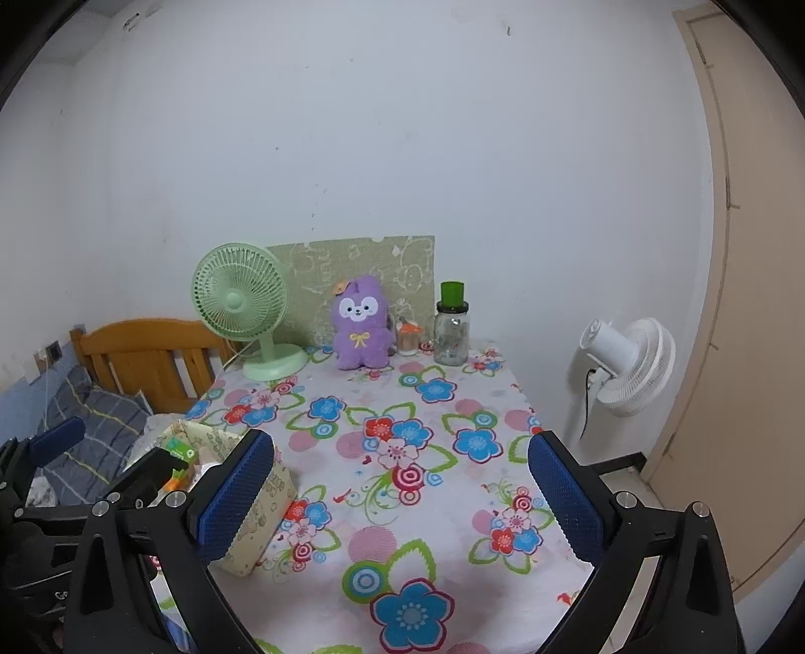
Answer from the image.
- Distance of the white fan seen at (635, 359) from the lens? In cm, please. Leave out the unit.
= 64.7
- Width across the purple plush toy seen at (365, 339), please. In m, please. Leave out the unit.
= 0.129
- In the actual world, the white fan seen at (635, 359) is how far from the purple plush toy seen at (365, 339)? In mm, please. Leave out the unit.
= 710
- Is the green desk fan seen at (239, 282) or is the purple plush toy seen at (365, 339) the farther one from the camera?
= purple plush toy
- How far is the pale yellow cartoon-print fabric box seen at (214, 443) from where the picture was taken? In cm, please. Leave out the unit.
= 37.2
